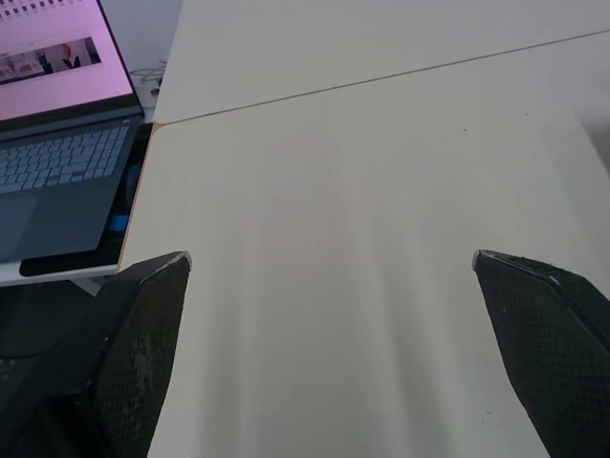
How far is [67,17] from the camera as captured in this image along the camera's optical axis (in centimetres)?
57.4

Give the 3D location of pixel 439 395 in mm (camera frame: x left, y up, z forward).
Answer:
(-66, -81, 201)

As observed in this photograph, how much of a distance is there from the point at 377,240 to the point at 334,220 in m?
0.03

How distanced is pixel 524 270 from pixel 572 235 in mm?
194

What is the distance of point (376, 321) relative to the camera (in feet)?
0.75

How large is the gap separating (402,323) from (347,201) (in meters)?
0.09

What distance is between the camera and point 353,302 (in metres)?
0.24

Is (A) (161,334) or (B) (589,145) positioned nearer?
(A) (161,334)

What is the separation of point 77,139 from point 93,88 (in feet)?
0.28

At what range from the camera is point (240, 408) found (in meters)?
0.21

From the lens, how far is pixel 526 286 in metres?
0.08

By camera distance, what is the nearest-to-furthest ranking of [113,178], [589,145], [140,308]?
[140,308] → [589,145] → [113,178]

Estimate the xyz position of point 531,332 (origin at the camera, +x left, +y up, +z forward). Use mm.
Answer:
(-43, -20, 78)

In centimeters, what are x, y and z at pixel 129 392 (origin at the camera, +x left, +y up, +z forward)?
(2.8, -2.6, 6.4)

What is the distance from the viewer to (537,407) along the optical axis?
0.08 meters

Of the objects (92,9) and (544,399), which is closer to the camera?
(544,399)

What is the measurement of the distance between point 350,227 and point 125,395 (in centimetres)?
21.5

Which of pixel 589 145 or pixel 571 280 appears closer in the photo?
pixel 571 280

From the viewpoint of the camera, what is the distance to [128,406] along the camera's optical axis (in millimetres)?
64

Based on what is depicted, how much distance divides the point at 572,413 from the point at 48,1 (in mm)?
725

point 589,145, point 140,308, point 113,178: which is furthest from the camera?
point 113,178

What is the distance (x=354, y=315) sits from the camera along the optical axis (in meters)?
0.23

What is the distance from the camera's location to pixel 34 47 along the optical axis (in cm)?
59.7
